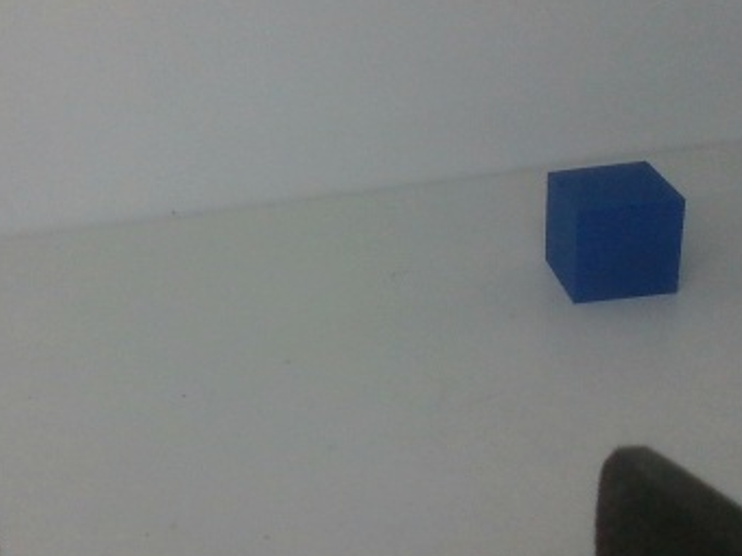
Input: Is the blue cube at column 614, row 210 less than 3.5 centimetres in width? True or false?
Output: False.
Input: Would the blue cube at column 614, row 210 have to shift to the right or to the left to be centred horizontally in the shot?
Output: left
